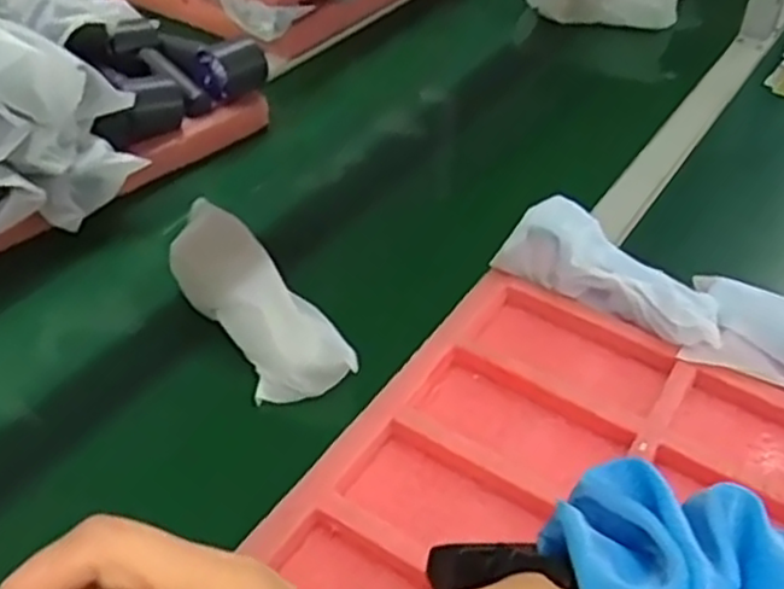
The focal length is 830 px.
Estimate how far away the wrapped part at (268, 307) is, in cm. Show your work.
Endpoints: (192, 203), (339, 383)
Actual size: about 17.3 cm
Size in the image = sqrt((339 - 192)^2 + (383 - 203)^2) = 232 px
Distance from the camera = focal length * actual size / size in the image = 830 * 17.3 / 232 = 61.9 cm
